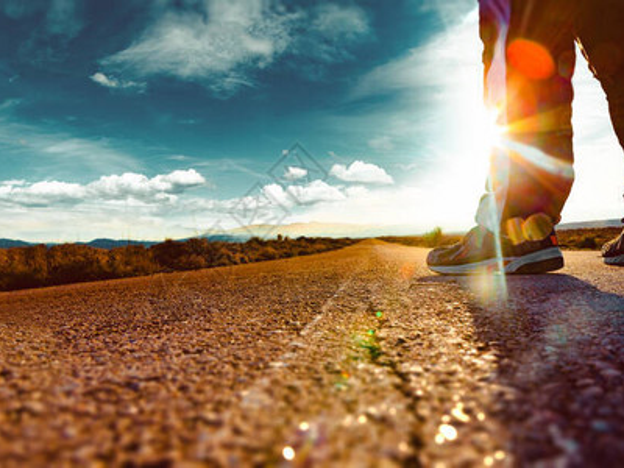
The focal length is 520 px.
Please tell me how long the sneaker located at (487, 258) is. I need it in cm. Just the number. 28.2
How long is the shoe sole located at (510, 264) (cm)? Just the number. 27.3
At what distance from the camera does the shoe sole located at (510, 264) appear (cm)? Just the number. 106.2
